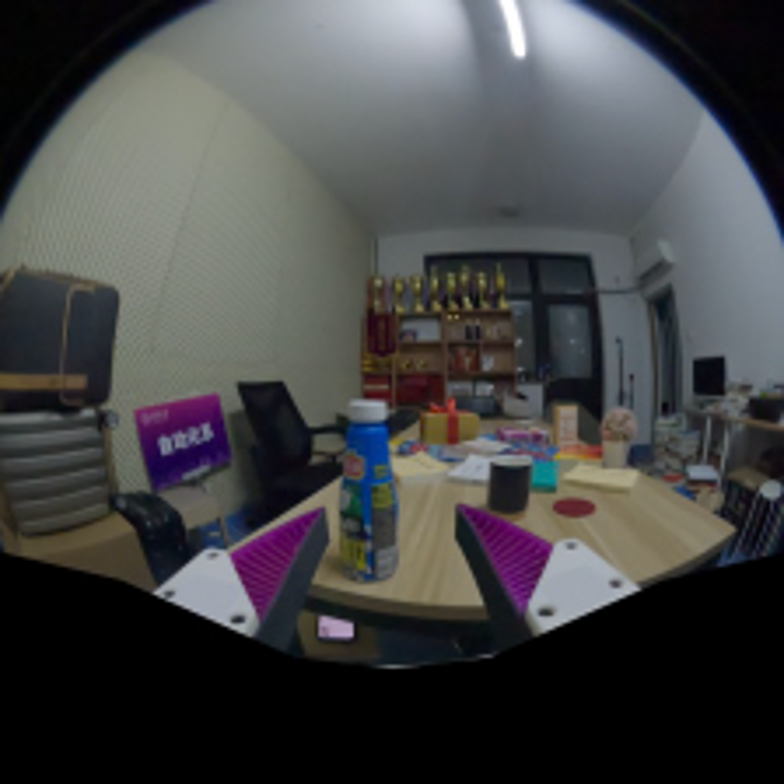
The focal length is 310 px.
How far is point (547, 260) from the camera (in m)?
3.343
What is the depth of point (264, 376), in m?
2.021
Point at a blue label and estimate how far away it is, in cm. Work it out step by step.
Location: (365, 491)
Edges: (341, 502), (397, 502)
Size in the image = 397 - 341 = 56 px
True size ~ 6.3 cm
Depth = focal length * true size / size in the image = 310 * 6.3 / 56 = 34.9 cm
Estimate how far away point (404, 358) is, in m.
3.701
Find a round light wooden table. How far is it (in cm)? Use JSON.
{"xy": [439, 544], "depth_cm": 41.5}
